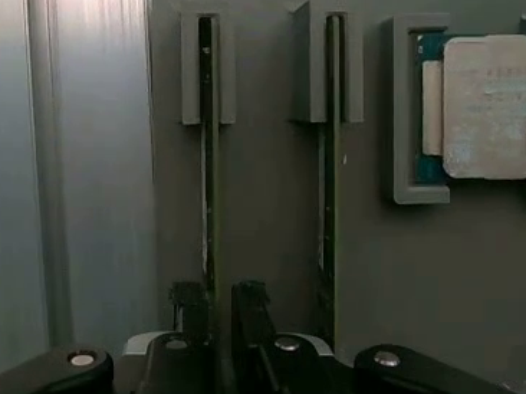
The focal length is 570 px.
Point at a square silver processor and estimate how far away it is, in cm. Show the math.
Location: (509, 85)
Edge pixels: (510, 36), (510, 179)
Apparent size = 179 - 36 = 143 px
True size: about 4.3 cm
Distance = focal length * true size / apparent size = 570 * 4.3 / 143 = 17.1 cm
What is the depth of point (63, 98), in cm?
18.9
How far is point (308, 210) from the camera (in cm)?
18.3
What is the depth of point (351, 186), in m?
0.183
